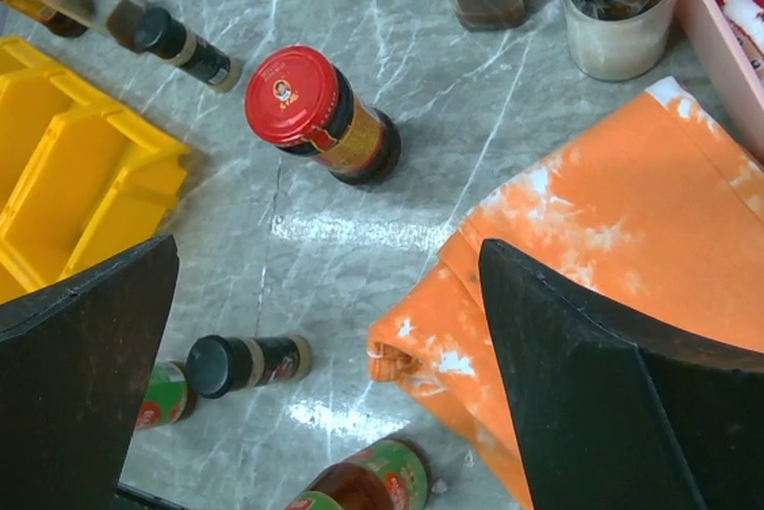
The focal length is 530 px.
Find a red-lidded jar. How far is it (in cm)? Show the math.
Pixel: (304, 109)
Edges: (305, 155), (347, 81)
Size in pixels = √((347 - 305)² + (155 - 81)²) = 85 px
Real size ≈ 5.5 cm
Depth = focal length · real size / size in pixels = 530 · 5.5 / 85 = 34.3 cm
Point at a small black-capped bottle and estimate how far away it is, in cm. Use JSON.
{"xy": [160, 37], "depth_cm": 45.0}
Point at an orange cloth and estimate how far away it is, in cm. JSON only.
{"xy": [648, 208], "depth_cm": 31.6}
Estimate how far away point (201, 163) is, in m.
0.535
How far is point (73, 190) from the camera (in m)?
0.557
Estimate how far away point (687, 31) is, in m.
0.354
